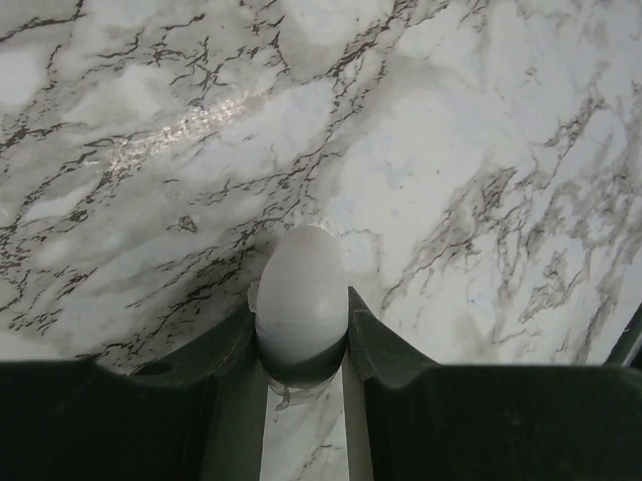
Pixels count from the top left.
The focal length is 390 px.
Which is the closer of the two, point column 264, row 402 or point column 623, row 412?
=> point column 623, row 412
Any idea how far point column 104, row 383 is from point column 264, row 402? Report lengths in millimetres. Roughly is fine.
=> 85 millimeters
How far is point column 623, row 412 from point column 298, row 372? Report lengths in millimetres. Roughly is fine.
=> 71 millimeters
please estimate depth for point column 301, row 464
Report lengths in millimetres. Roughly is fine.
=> 170 millimeters
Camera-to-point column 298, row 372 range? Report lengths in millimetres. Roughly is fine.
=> 94 millimeters
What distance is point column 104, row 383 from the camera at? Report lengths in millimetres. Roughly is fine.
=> 36 millimeters
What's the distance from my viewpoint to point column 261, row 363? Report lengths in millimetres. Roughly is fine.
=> 105 millimeters
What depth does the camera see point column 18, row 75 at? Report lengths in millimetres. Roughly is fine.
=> 110 millimeters
